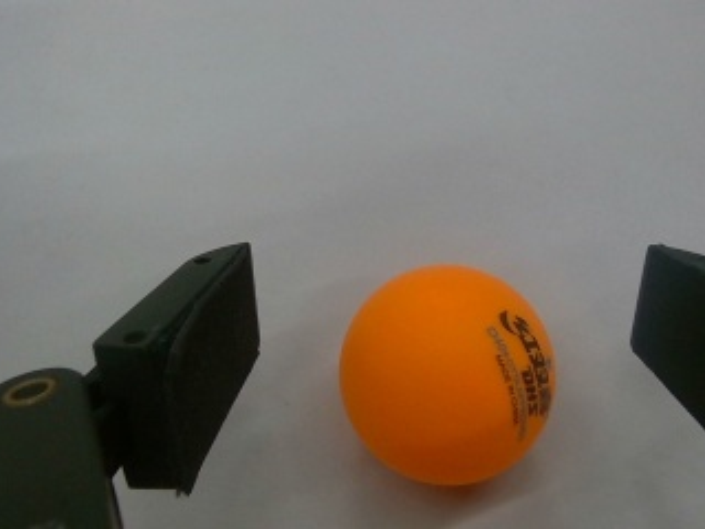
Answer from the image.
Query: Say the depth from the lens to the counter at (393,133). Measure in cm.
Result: 15.6 centimeters
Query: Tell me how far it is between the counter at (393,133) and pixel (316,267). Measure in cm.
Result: 5.7 centimeters
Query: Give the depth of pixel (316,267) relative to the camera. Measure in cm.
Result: 12.9 centimeters
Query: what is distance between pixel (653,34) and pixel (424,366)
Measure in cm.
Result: 19.3 centimeters
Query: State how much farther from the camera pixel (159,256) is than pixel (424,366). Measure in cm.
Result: 5.6 centimeters
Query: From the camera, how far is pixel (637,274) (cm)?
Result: 12.4 centimeters
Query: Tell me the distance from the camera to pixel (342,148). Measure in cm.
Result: 15.3 centimeters
